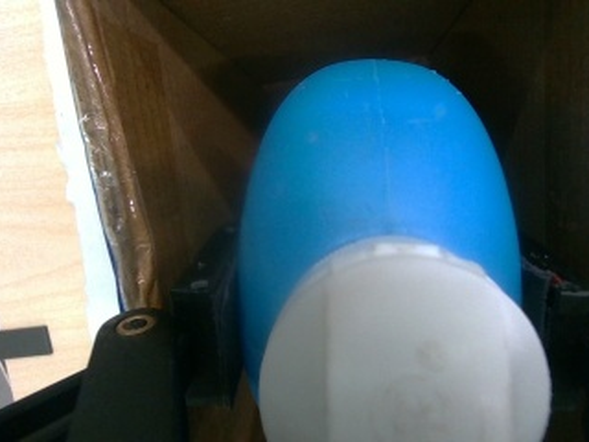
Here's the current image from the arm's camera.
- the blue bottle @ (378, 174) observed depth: 59 millimeters
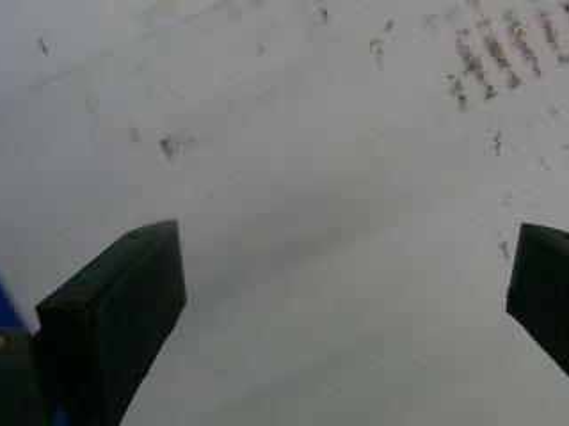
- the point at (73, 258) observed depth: 156 millimeters
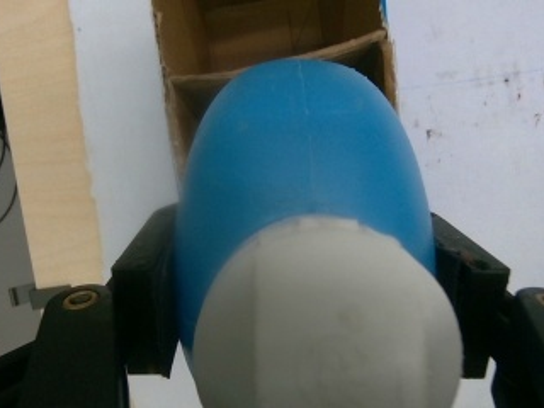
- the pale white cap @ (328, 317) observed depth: 48 millimeters
